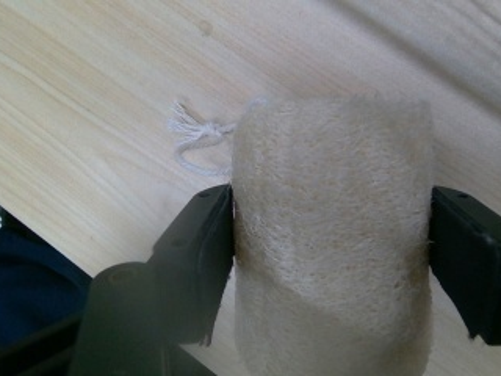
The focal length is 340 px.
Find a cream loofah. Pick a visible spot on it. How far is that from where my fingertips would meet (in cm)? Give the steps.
Where the fingertips would meet: at (325, 207), depth ~ 11.2 cm
Cream loofah: at (331, 235), depth ~ 7.9 cm
Forward = object depth - fingertip depth = 7.9 - 11.2 = -3.3 cm
Right of the fingertips ~ -0.1 cm
Down from the fingertips ~ 0.5 cm
Distance = sqrt(forward**2 + right**2 + down**2) = sqrt((-3.3)**2 + (-0.1)**2 + 0.5**2) = 3.3 cm
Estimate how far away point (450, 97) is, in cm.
12.1
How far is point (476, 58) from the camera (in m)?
0.12
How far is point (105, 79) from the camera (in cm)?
15.8
